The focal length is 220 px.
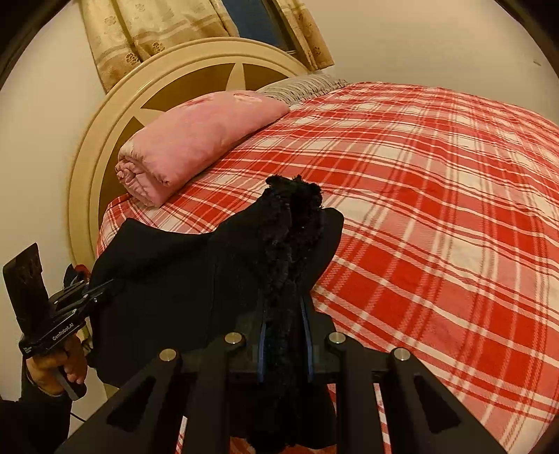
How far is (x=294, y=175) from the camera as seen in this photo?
0.392 m

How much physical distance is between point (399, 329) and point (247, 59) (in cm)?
138.6

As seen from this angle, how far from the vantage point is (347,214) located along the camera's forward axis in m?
0.276

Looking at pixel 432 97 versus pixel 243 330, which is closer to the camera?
pixel 243 330

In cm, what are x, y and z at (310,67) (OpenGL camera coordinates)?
(21.3, 128.5, -120.8)

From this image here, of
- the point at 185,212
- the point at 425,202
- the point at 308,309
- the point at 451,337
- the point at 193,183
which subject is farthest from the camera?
the point at 193,183

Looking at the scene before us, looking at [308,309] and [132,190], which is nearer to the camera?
[308,309]

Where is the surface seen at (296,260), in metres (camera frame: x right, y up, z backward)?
(0.007, -0.010, -0.109)

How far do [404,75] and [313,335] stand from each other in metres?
1.845

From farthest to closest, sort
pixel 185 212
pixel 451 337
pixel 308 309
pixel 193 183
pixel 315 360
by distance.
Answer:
pixel 193 183 > pixel 185 212 > pixel 451 337 > pixel 308 309 > pixel 315 360

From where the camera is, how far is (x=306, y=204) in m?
0.114

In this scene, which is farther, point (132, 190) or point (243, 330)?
point (132, 190)

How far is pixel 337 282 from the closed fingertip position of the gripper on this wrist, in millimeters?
104

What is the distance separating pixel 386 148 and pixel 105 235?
827 millimetres

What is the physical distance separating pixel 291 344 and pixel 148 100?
1.082m

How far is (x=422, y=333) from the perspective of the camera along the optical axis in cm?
15.0

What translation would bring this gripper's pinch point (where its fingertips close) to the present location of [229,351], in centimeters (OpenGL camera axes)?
(-2.0, -0.3, 6.2)

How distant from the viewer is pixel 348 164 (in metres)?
0.357

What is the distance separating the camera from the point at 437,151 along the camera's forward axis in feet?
1.012

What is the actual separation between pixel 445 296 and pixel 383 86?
1111 millimetres

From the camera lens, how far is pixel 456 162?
27.6 centimetres

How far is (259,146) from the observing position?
1.809 ft

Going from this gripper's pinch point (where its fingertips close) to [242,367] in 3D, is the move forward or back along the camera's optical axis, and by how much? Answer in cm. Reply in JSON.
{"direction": "back", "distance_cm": 6.7}

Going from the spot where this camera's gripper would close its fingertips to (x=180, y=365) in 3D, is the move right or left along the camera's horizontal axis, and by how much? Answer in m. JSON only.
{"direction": "left", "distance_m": 0.037}

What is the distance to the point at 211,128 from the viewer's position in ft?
1.677

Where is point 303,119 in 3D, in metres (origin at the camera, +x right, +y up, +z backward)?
(0.070, 0.386, -0.612)

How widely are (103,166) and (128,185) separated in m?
0.366
